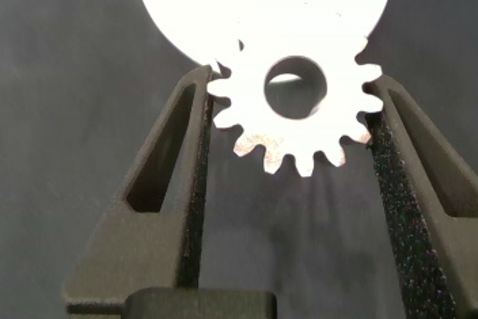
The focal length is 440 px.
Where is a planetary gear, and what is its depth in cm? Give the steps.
Position in the image: (298, 137)
Opposite edges: (224, 108), (380, 101)
Size in pixels = √((380 − 224)² + (108 − 101)²) = 156 px
Physical size ≈ 3.7 cm
Distance = focal length × physical size ÷ size in pixels = 440 × 3.7 ÷ 156 = 10.4 cm
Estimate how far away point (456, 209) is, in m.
0.09
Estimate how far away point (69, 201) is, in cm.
20.6
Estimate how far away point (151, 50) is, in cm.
22.4
